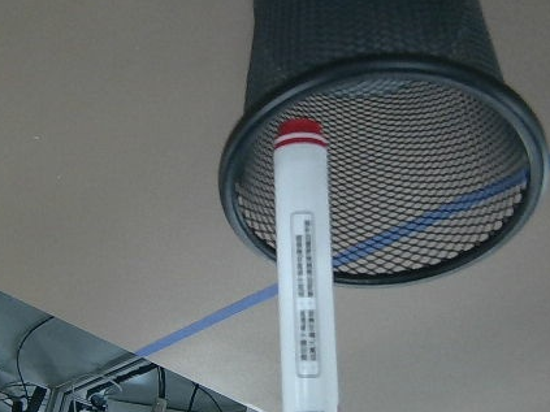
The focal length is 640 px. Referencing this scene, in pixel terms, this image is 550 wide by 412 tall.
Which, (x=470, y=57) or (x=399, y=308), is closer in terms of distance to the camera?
(x=470, y=57)

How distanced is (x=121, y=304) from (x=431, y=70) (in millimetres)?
302

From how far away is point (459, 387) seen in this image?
0.471m

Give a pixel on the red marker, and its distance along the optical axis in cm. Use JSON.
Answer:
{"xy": [302, 324], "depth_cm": 13.5}

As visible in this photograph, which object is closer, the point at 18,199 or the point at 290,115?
the point at 290,115

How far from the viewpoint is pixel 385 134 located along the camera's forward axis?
21.4cm

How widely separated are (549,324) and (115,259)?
266 mm

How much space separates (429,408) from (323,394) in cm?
41.3

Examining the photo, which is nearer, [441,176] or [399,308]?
[441,176]

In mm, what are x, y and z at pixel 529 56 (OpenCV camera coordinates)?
(95, -56, 234)

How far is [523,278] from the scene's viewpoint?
34.7cm

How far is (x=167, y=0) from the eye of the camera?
23.2 cm

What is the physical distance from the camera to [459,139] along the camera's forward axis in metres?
0.197

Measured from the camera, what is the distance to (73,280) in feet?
1.251

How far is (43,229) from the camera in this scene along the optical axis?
0.345 meters

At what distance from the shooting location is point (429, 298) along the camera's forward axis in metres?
0.372

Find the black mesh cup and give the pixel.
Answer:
(379,12)

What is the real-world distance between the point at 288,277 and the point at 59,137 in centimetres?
18.6

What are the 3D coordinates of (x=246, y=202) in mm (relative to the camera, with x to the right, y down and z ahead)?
(-8, -1, 192)
